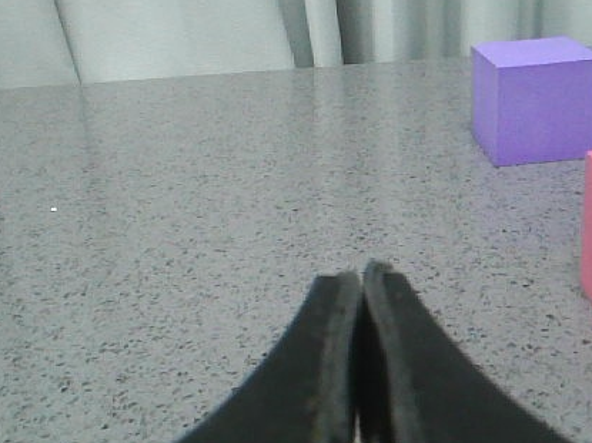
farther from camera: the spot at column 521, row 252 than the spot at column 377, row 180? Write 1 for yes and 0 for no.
0
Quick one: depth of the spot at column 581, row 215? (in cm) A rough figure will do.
33
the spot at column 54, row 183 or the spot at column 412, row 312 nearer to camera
spot at column 412, row 312
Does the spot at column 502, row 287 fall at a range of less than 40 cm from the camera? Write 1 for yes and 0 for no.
1
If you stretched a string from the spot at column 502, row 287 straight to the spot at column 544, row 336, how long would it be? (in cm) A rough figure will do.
4
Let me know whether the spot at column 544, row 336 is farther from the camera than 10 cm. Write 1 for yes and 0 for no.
1
